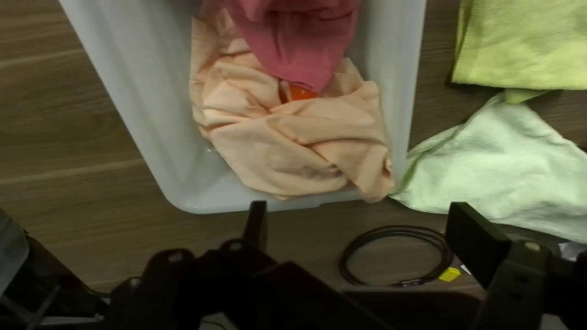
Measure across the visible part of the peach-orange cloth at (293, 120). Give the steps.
Actual size ~ 23.3 cm
Edge pixels: (190, 74), (390, 164)
Size in the image = sqrt((390 - 190)**2 + (164 - 74)**2) = 219 px
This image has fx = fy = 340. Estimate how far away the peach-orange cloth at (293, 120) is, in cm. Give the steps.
Distance from the camera = focal length * actual size / size in the image = 340 * 23.3 / 219 = 36.2 cm
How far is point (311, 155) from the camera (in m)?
0.338
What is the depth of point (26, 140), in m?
0.446
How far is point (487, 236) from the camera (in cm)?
12.7
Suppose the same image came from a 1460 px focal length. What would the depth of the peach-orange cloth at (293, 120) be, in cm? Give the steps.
Distance from the camera = focal length * actual size / size in the image = 1460 * 23.3 / 219 = 155.3 cm
